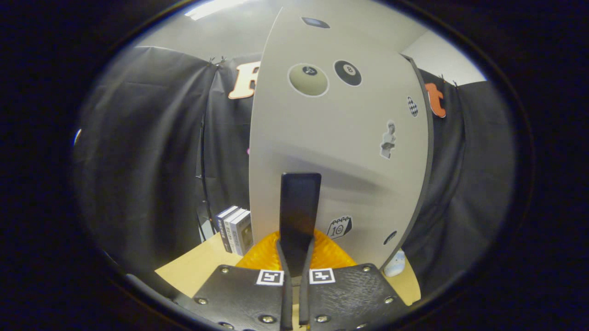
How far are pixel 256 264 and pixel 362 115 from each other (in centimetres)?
16.5

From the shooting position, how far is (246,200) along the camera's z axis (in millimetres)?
755

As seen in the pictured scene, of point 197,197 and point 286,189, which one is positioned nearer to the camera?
point 286,189

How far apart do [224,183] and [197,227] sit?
1.302 feet

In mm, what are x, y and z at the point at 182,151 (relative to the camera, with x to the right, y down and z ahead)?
(-625, -129, 638)

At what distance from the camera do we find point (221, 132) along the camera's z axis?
71.4 centimetres

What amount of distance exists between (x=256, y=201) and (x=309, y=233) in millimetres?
53

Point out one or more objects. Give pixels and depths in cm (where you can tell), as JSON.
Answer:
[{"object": "pale cabinet door", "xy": [336, 138], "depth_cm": 12.2}, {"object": "tall dark bar", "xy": [300, 211], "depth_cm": 11.2}, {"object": "wooden bench", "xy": [203, 266]}]

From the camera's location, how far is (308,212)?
0.113 m

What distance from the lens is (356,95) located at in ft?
0.394

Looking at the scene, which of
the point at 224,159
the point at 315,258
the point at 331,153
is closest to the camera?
the point at 315,258

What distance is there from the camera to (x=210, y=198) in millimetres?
788

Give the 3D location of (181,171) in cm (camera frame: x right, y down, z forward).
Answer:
(-63.9, -0.3, 64.8)

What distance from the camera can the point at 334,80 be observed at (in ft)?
0.366

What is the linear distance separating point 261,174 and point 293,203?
35mm

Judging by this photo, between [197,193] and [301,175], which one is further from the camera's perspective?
[197,193]

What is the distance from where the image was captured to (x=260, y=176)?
4.35 inches

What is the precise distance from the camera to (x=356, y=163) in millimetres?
132
